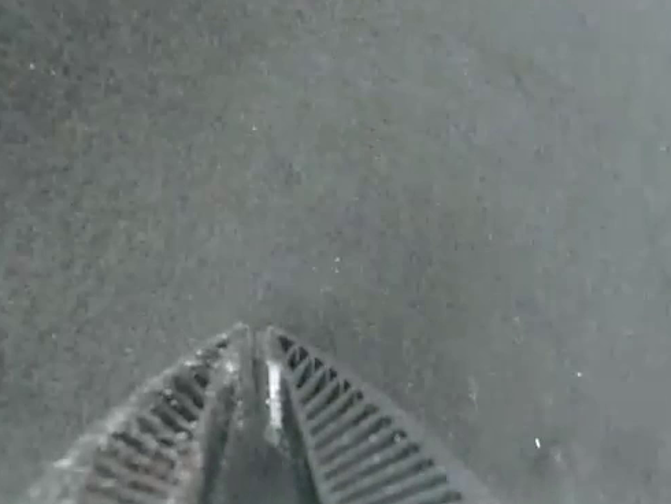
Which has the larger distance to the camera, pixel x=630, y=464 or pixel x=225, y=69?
pixel x=630, y=464
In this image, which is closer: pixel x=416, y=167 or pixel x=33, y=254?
pixel x=33, y=254
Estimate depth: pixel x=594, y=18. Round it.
approximately 21 cm
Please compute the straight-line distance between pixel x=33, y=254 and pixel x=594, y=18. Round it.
approximately 18 cm
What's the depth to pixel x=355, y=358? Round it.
approximately 15 cm
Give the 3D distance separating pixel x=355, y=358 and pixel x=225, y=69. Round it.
approximately 8 cm
